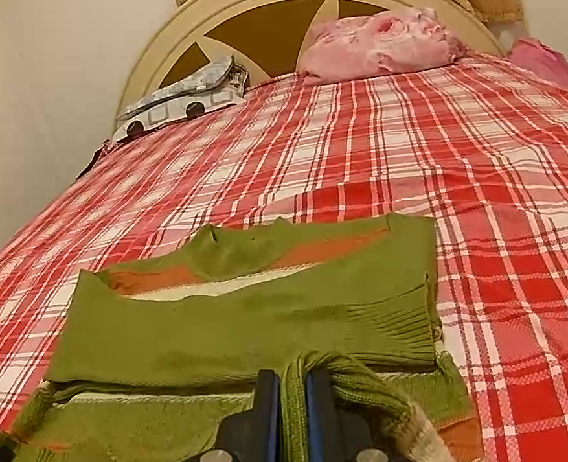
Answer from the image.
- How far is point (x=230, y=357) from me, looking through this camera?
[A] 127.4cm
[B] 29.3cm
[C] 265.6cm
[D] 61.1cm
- B
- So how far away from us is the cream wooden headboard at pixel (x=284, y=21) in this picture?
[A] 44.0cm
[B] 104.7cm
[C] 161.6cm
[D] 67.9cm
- C
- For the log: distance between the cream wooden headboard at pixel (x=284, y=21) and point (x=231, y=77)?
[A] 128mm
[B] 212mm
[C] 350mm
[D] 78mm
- C
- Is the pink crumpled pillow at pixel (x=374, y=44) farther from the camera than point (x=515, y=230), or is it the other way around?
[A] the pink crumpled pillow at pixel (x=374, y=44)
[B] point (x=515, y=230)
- A
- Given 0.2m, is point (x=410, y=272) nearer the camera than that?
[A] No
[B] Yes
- A
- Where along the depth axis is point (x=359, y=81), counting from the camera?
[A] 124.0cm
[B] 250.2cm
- A
